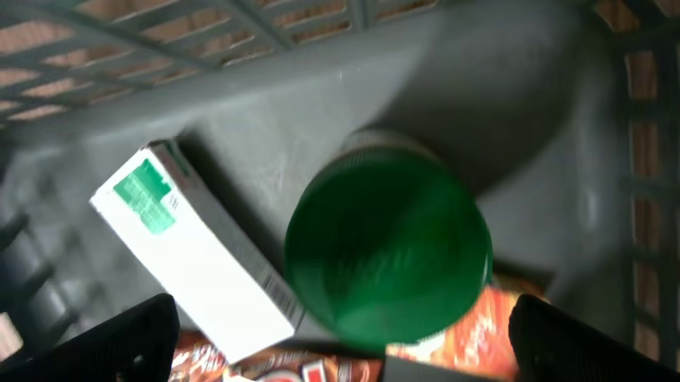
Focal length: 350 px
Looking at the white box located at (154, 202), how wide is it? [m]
0.052 m.
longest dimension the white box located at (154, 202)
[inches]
4.9 in.
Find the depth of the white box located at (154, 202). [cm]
17.5 cm.
